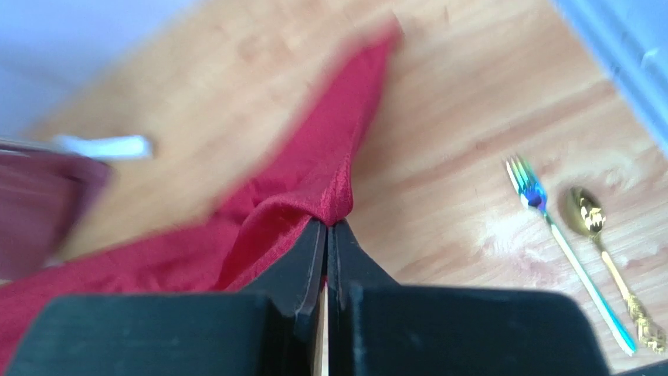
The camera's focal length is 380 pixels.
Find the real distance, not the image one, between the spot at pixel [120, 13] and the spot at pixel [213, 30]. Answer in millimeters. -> 161 millimeters.
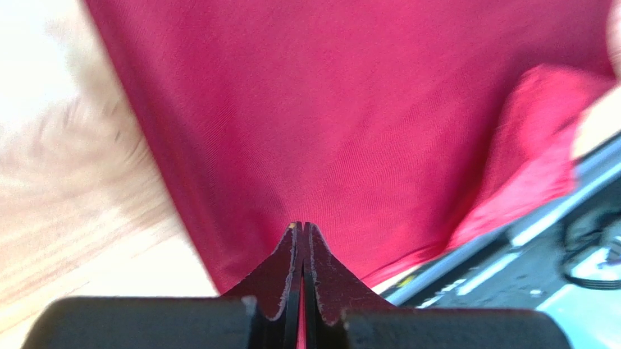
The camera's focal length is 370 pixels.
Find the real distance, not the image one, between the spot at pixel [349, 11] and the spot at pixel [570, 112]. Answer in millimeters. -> 142 millimeters.
